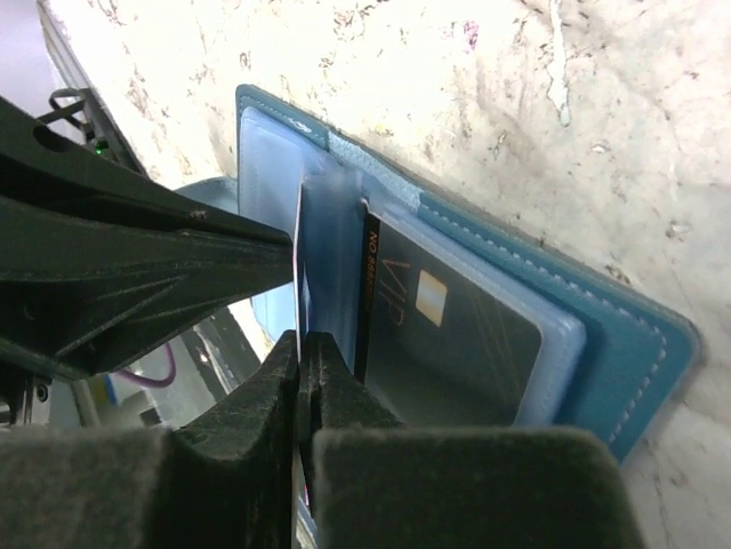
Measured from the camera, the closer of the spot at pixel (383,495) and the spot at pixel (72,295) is the spot at pixel (383,495).
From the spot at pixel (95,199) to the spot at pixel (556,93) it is 11 centimetres.
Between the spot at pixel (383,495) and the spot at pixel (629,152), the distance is 7 centimetres.
